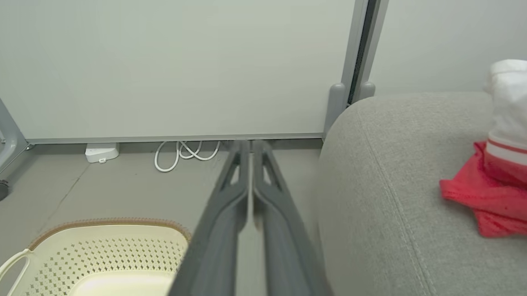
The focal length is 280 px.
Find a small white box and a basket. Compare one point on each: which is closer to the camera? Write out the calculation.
Small white box: at (100, 152), depth ≈ 84.7 cm
Basket: at (87, 293), depth ≈ 52.7 cm
Compare the depths: 52.7 < 84.7
Answer: basket
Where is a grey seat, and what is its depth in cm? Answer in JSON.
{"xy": [431, 282], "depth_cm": 21.9}
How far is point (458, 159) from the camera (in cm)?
30.1
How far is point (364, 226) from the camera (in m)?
0.308
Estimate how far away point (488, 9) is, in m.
0.595
